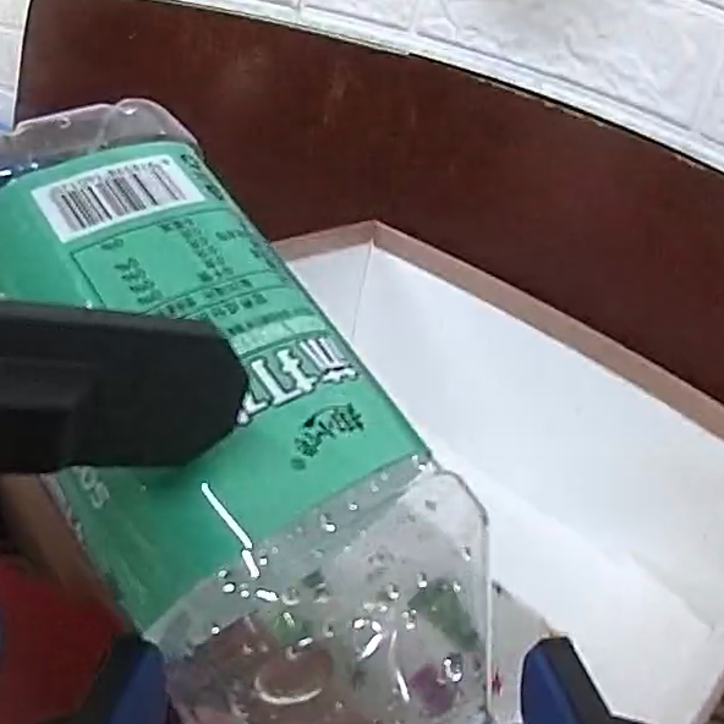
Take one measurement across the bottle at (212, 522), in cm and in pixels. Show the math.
Actual size ≈ 5.5 cm
Edges: (109, 582), (401, 415)
Apparent size = √((401 − 109)² + (582 − 415)²) = 336 px
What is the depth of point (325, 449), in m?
0.114
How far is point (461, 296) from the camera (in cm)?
40.6
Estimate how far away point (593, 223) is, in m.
0.359
